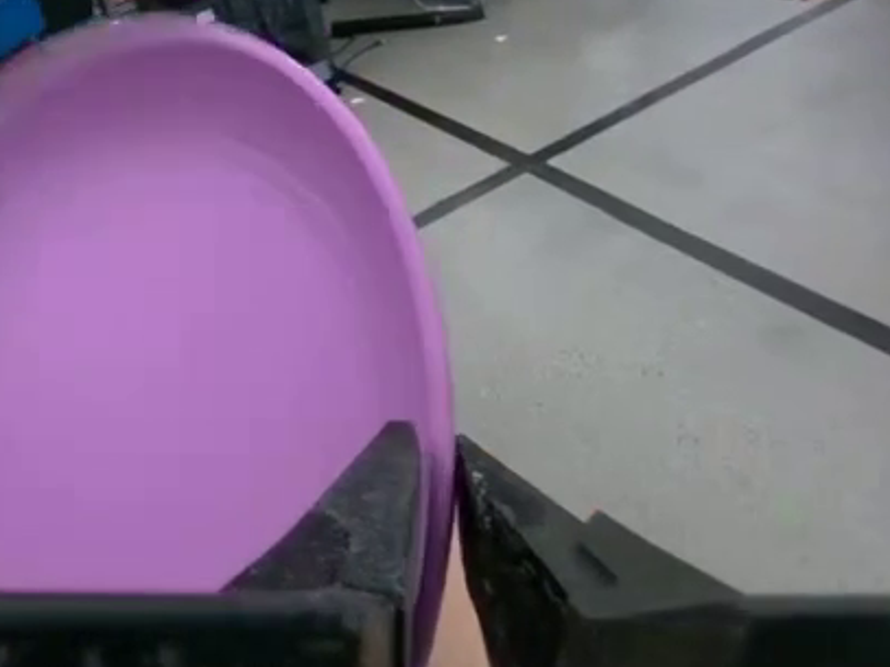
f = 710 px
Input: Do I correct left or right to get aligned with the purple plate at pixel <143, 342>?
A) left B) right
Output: A
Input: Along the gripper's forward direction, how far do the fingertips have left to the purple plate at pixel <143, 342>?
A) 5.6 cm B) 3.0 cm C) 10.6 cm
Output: A
